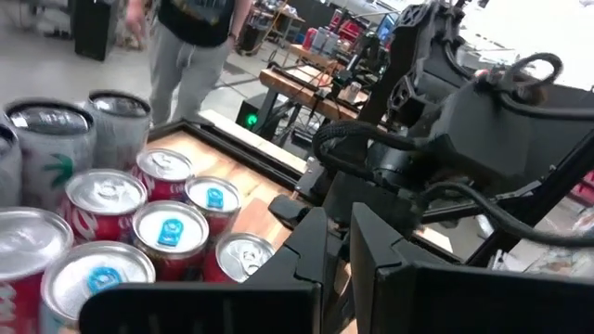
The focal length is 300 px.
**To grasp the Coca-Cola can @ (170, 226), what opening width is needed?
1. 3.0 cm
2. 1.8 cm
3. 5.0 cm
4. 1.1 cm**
3. 5.0 cm

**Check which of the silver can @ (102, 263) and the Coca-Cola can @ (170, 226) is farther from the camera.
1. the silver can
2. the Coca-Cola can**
2. the Coca-Cola can

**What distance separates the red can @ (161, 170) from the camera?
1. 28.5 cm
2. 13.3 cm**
1. 28.5 cm

